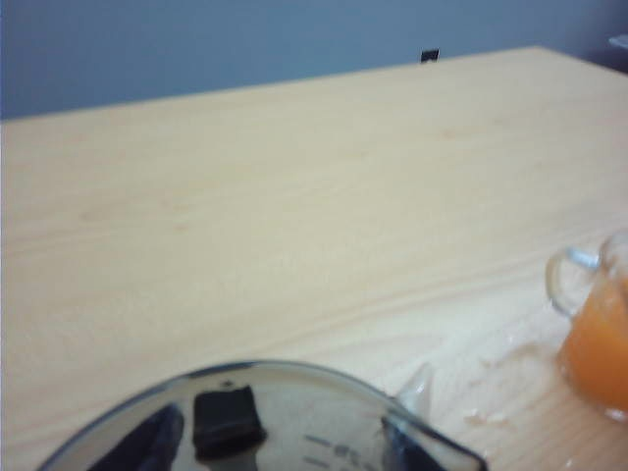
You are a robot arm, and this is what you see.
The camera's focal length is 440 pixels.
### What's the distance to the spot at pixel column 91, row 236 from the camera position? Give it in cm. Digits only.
26.8

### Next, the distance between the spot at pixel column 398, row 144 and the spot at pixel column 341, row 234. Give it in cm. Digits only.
14.3

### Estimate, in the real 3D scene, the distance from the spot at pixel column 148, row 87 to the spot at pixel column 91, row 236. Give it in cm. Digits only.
111.1

